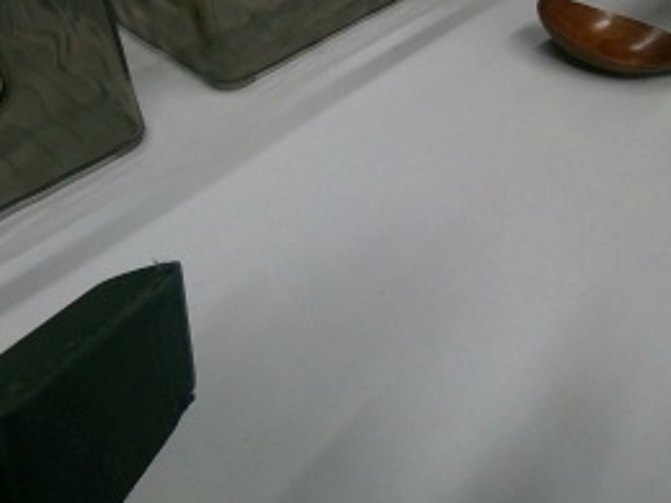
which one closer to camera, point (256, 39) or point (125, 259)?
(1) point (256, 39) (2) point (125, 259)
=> (2) point (125, 259)
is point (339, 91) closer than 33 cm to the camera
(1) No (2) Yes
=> (2) Yes
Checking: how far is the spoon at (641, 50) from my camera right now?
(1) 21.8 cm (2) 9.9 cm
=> (1) 21.8 cm
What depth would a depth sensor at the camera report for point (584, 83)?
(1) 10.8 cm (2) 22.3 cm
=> (2) 22.3 cm
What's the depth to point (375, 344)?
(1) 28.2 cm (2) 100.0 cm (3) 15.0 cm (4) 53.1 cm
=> (3) 15.0 cm
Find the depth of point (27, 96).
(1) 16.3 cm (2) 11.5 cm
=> (1) 16.3 cm
